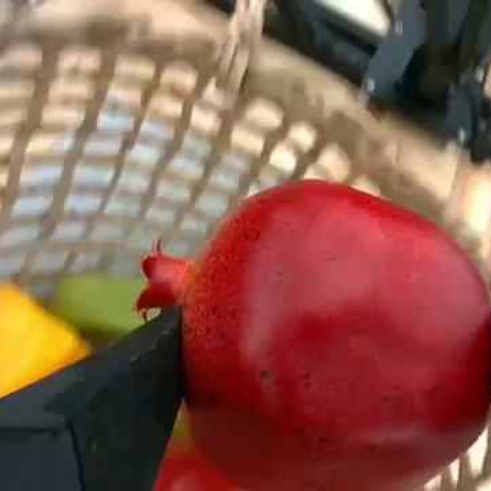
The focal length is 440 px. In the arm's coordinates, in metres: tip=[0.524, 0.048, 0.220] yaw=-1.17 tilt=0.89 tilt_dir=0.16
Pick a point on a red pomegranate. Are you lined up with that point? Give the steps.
Red pomegranate: pixel (337, 334)
Going straight down, the gripper lands at: (345, 324)
Offset right in the picture ≈ -0.010 m
Offset up in the picture ≈ -0.010 m
Picture right, in the arm's axes = (cos(yaw), sin(yaw)) = (cos(-1.17), sin(-1.17)) = (0.390, -0.921)
Picture up, in the arm's axes = (-sin(yaw), cos(yaw)) = (0.921, 0.390)
Move = offset right × picture right + offset up × picture up = -0.010 × (0.390, -0.921) + (-0.010) × (0.921, 0.390) = (-0.013, 0.005) m
Target = tip + move = (0.524, 0.048) + (-0.013, 0.005) = (0.511, 0.053) m
Length of the move = √((-0.013)² + 0.005²) = 0.014 m
Lined up (within 0.02 m)? 0.014 < 0.02, so yes
